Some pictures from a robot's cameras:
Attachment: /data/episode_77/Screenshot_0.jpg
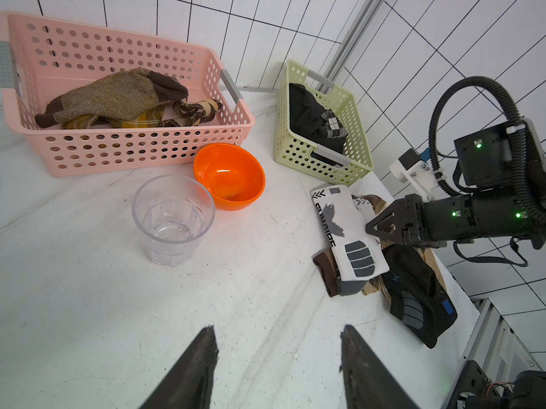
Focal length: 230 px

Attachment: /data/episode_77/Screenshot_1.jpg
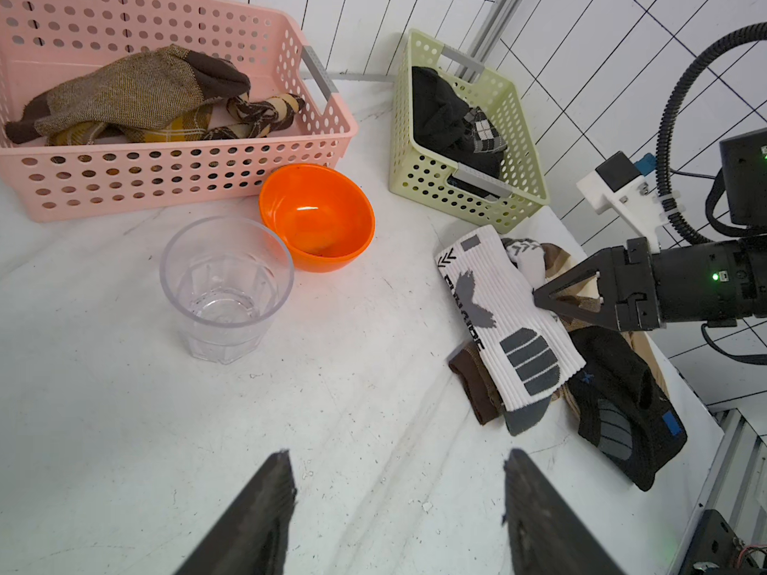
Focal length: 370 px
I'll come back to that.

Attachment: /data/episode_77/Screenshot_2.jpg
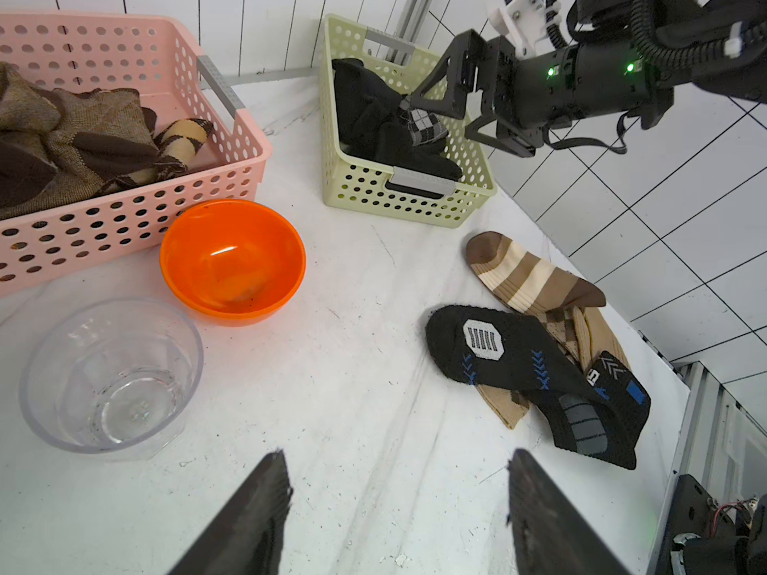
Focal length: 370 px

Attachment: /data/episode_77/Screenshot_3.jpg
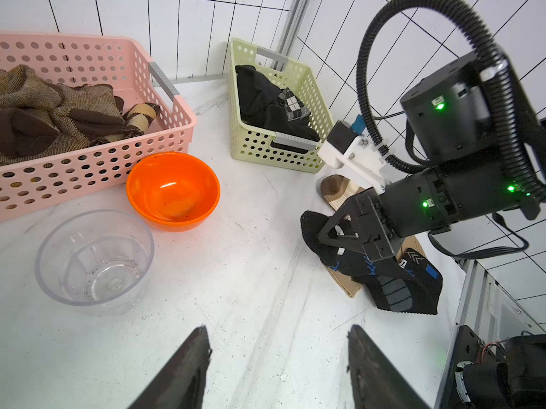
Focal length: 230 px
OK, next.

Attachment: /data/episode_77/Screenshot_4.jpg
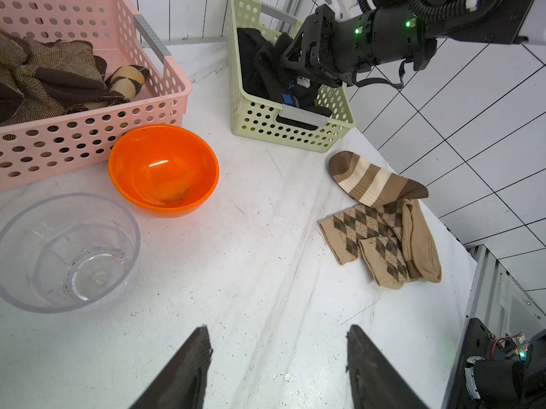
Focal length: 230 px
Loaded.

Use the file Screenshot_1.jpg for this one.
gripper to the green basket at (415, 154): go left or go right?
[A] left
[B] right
B
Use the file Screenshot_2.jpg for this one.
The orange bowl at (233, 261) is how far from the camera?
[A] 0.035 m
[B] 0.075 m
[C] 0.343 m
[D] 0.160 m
C
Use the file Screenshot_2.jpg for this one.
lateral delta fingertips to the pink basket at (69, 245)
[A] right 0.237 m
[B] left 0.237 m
B
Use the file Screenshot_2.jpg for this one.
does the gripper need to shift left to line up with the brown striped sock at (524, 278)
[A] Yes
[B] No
B
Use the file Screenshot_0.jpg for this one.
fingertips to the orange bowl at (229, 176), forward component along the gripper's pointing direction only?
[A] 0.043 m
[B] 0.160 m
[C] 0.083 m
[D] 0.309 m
D
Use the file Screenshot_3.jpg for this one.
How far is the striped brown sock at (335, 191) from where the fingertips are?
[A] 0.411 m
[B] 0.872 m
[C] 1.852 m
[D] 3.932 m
A
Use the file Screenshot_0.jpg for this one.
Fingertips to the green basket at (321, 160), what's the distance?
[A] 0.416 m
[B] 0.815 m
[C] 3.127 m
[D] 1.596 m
A
